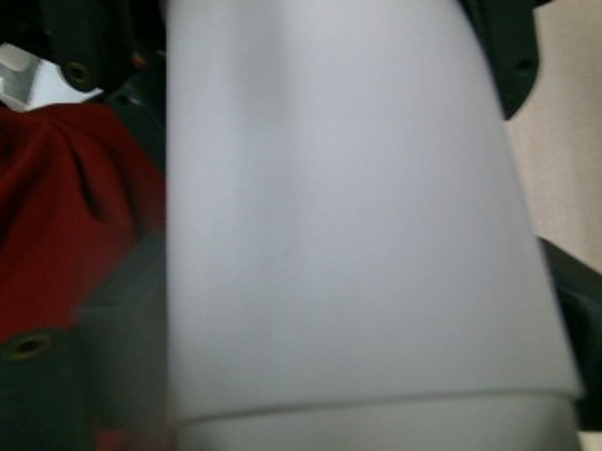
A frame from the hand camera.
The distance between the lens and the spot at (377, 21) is 2.6 inches.
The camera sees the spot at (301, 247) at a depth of 2.3 inches.
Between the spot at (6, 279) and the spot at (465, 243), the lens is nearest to the spot at (465, 243).
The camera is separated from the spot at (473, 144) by 2.5 inches.
